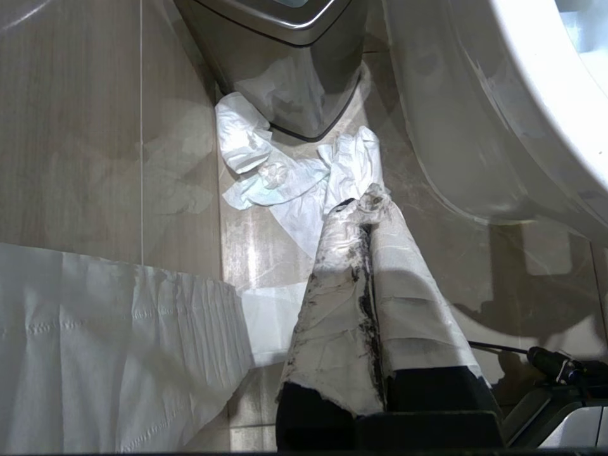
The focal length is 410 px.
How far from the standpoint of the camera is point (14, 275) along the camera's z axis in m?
0.119

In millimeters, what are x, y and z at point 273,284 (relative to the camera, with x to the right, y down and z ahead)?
(-49, 95, 703)

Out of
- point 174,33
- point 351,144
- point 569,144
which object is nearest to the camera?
point 569,144

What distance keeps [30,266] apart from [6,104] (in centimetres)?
19.7

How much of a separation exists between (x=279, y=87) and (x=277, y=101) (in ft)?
0.154

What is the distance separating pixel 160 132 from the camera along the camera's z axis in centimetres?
49.7

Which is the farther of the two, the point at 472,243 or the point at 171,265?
the point at 472,243

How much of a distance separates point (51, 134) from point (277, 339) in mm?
477

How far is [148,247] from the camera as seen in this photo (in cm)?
44.4

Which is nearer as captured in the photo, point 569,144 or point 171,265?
point 569,144

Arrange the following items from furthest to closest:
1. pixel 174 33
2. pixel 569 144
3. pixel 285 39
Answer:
1. pixel 174 33
2. pixel 285 39
3. pixel 569 144

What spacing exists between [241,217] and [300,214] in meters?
0.103

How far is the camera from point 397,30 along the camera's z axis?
0.671 metres

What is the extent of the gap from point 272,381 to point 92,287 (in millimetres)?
566

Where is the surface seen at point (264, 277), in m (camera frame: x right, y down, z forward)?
(-0.065, 0.083, 0.706)

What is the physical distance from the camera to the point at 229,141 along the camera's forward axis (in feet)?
2.360

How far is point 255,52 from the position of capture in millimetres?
517

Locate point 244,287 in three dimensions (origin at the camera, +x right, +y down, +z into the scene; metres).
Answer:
(-0.099, 0.101, 0.703)

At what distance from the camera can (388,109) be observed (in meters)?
0.729

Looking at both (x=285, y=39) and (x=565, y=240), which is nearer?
(x=285, y=39)

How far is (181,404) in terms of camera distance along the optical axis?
9.25 inches

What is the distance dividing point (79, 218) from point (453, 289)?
527 mm

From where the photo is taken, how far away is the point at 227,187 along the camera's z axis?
729 millimetres
